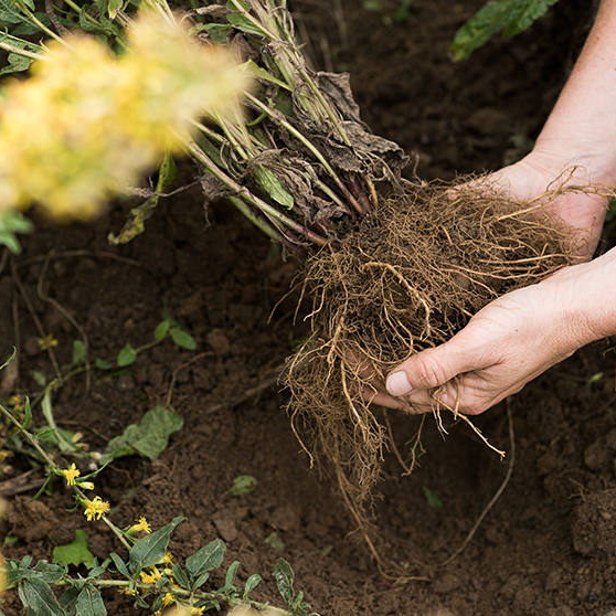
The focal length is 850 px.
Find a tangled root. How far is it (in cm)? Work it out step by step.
Location: (405, 305)
Endpoints: (306, 421), (558, 189)
Size in the image = √((558 − 306)² + (421 − 189)²) = 343 px
Physical size ≈ 28.0 cm
Distance from the camera = focal length × physical size / size in the image = 850 × 28.0 / 343 = 69.4 cm
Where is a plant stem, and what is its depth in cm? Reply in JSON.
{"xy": [12, 421], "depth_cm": 60.2}
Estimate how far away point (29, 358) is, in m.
0.830
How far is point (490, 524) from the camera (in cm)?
76.7
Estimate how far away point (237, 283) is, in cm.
85.3
